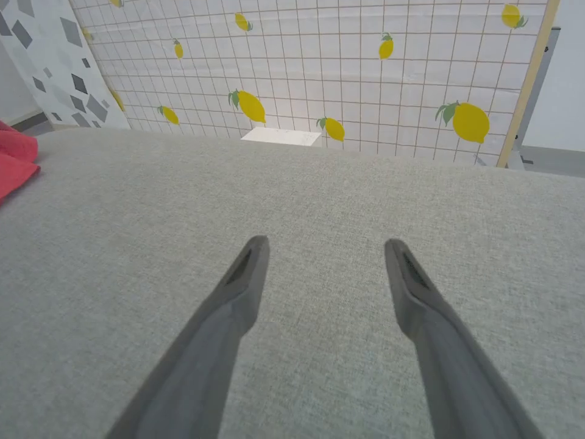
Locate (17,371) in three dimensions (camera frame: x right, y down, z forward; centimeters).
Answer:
(-13.4, 7.4, 15.1)

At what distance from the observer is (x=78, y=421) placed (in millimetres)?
129

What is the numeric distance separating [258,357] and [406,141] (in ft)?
2.389

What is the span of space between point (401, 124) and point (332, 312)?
68.6cm

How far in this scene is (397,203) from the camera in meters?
0.215

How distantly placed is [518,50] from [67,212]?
74.7cm

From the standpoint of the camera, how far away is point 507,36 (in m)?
0.528

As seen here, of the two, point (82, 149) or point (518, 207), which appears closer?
point (518, 207)

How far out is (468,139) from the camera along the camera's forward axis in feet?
2.211

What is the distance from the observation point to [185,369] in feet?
0.211

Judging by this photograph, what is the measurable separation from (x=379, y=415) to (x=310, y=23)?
765 mm

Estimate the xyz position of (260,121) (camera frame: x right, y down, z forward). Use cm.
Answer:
(-9.2, -29.2, 90.3)

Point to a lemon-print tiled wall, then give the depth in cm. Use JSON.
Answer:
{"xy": [315, 61], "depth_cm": 72.3}

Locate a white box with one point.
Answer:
(281,136)

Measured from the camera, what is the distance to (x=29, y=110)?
168.9 centimetres

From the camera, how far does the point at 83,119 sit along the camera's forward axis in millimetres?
1282

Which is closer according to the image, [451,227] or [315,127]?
[451,227]

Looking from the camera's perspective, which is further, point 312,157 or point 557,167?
point 557,167

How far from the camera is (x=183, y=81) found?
934 mm
